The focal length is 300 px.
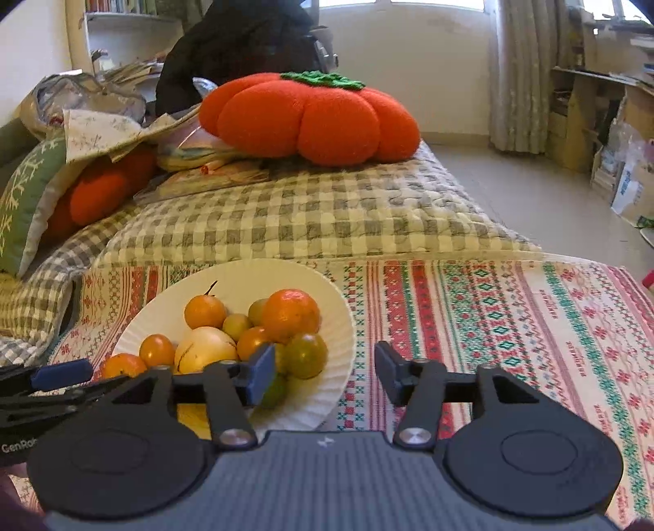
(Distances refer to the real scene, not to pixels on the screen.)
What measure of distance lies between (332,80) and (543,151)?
82.01 inches

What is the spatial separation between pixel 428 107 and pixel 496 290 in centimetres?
200.8

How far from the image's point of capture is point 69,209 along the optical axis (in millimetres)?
413

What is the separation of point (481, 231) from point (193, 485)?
1.109 feet

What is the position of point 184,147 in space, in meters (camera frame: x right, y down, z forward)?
(-0.274, -0.254, 0.511)

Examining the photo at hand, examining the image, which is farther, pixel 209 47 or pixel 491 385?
pixel 209 47

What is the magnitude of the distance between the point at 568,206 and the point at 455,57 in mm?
1233

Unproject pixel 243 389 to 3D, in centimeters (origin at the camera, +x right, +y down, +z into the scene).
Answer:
(-2.6, 3.6, 9.0)

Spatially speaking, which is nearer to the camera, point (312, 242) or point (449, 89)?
point (312, 242)

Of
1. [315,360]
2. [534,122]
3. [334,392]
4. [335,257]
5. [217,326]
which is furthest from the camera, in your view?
[534,122]

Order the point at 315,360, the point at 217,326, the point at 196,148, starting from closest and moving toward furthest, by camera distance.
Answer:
the point at 315,360 → the point at 217,326 → the point at 196,148

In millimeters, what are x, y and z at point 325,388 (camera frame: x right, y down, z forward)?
(1, 70, 184)

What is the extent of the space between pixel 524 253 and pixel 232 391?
0.34 meters

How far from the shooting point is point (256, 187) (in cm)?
40.5

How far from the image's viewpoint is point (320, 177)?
395 mm

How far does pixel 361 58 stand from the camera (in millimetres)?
1636

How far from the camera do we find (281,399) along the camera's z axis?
195 mm

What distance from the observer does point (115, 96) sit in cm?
69.1

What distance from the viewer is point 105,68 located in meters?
0.88

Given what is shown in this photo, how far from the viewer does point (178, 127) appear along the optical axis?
0.49m

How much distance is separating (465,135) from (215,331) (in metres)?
2.23

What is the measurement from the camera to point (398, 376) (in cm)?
9.8

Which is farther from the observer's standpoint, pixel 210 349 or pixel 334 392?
pixel 210 349
